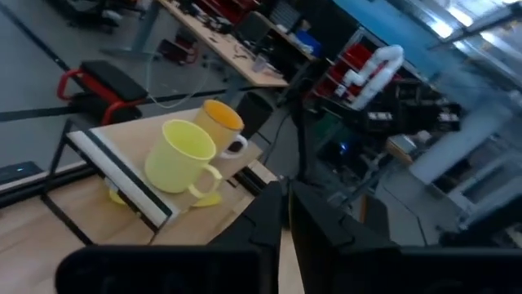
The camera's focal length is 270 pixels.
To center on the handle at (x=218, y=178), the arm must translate left.
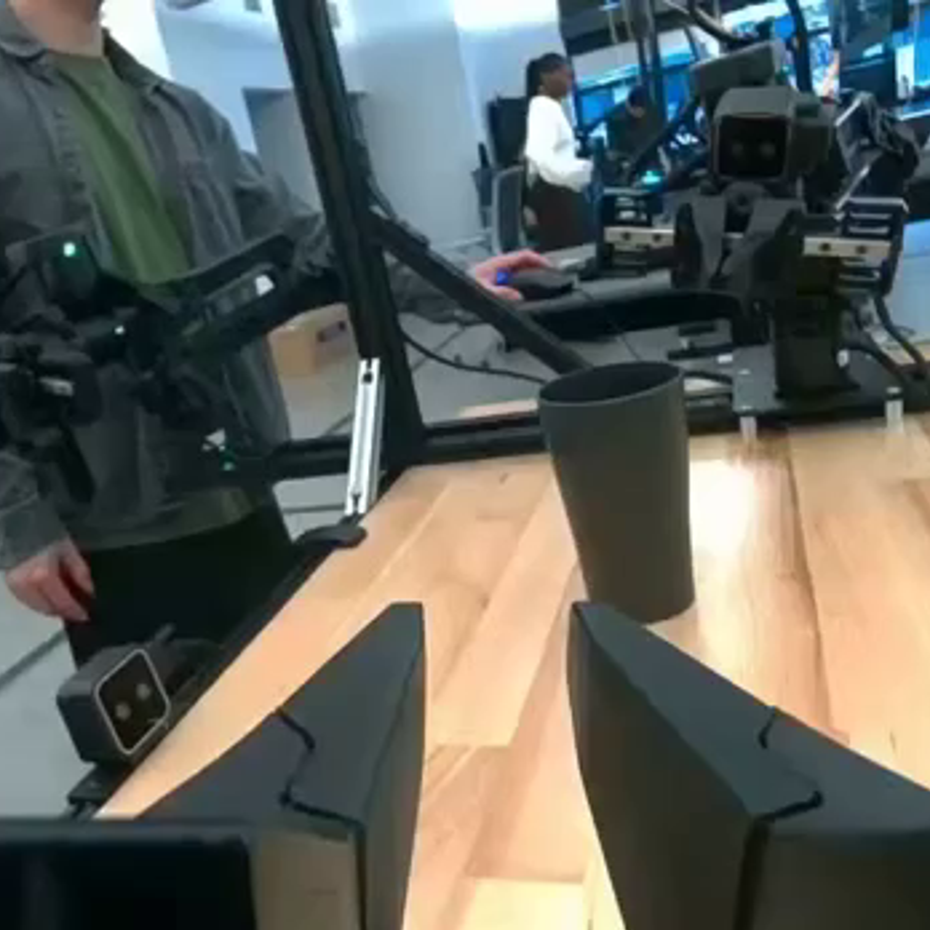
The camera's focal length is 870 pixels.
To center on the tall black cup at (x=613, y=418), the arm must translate right.
